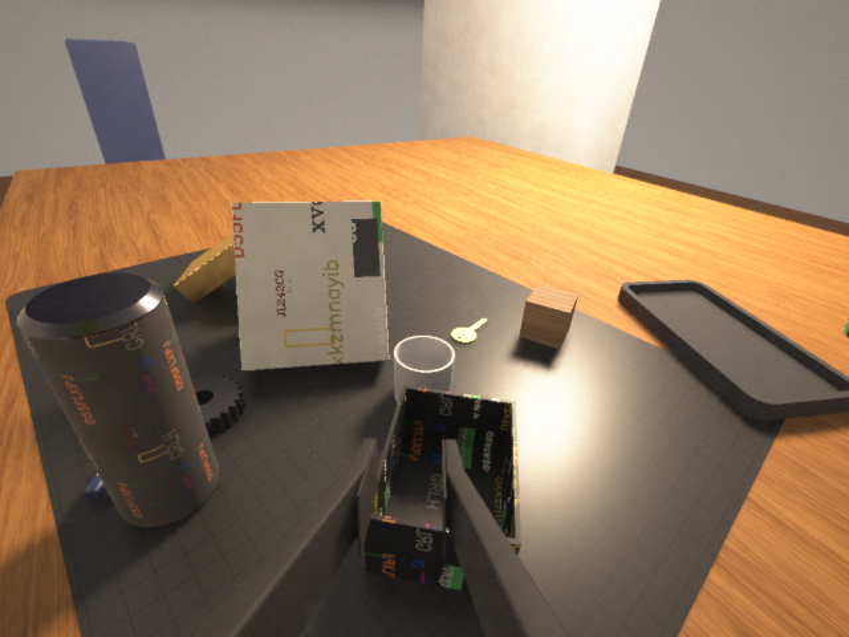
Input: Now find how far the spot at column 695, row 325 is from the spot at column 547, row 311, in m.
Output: 0.172
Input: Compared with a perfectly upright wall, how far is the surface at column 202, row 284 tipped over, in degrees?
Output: 0
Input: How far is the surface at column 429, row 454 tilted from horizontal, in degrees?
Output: 0
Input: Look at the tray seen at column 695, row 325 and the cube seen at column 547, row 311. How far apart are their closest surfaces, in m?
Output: 0.083
